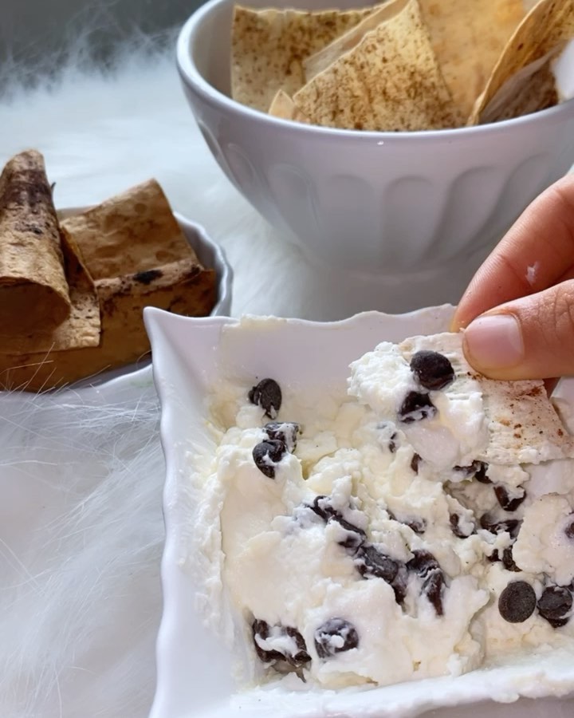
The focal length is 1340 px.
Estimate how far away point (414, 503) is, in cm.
33.2
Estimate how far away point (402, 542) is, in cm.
32.7
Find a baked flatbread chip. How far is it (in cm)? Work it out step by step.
Location: (128, 232)
Opposite edges: (74, 240), (178, 226)
Apparent size = √((178 − 74)² + (240 − 226)²) = 105 px
True size ≈ 3.6 cm
Depth = focal length × true size / apparent size = 1340 × 3.6 / 105 = 45.9 cm
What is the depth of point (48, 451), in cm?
41.0
